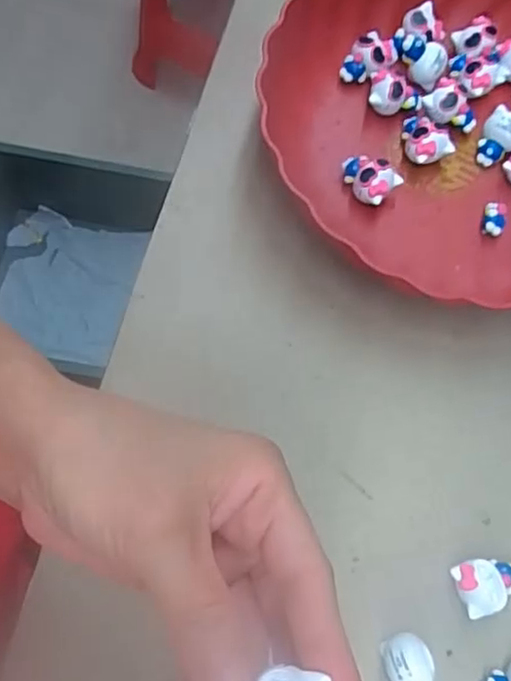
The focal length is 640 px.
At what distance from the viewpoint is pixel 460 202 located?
16.09 inches

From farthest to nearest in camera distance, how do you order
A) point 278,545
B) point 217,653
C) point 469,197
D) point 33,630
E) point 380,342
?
point 469,197
point 380,342
point 33,630
point 278,545
point 217,653

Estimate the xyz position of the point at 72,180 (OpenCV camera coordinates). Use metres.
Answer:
(-0.308, -0.265, 1.087)

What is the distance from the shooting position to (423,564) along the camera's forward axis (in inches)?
12.77

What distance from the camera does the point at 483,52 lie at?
17.18 inches

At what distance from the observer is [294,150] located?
39.7cm

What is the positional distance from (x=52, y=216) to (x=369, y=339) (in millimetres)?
929

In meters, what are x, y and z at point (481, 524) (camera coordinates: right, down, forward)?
(0.118, 0.098, 0.337)

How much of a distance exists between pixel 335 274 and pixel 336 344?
42mm

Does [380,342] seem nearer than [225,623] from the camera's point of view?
No

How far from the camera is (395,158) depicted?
0.417m

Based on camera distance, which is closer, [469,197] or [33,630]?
[33,630]

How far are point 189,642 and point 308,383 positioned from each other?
7.61 inches

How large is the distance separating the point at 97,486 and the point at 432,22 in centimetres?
38.9

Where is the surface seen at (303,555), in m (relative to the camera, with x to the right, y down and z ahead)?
(0.015, 0.067, 0.195)

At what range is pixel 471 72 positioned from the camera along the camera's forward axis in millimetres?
421

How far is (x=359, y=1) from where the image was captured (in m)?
0.432

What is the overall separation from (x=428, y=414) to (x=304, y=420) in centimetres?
7.1

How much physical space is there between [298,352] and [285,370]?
1.3 cm

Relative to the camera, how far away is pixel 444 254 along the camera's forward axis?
0.394 metres

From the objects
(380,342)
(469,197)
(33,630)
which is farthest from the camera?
(469,197)

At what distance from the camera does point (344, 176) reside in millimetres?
402

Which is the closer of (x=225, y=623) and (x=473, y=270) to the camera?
(x=225, y=623)
